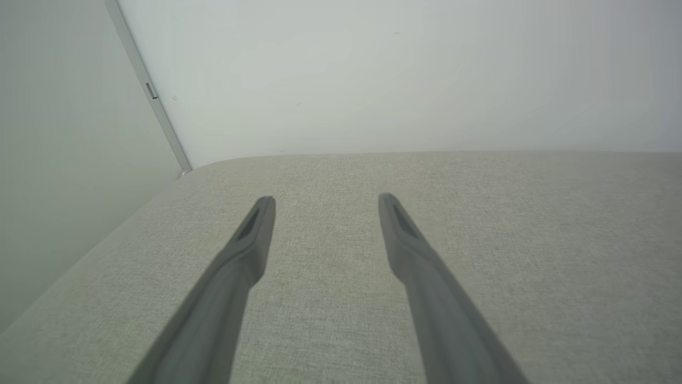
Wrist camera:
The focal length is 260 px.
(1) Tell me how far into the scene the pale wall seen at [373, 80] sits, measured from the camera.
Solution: 50.9 centimeters
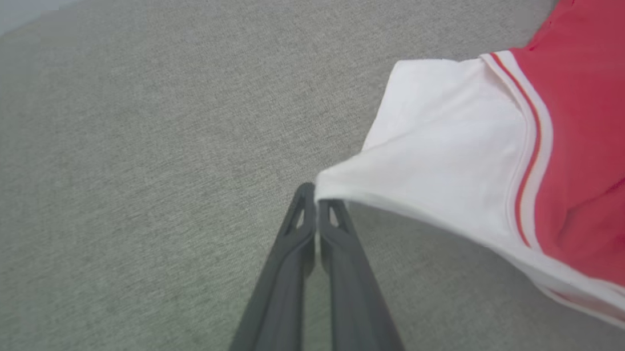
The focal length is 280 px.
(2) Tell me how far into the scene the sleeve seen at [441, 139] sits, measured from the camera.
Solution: 13.3 centimeters
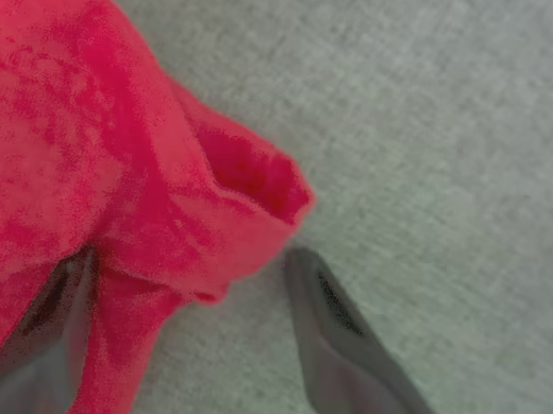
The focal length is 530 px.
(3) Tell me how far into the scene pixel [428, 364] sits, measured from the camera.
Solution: 10.7 centimeters
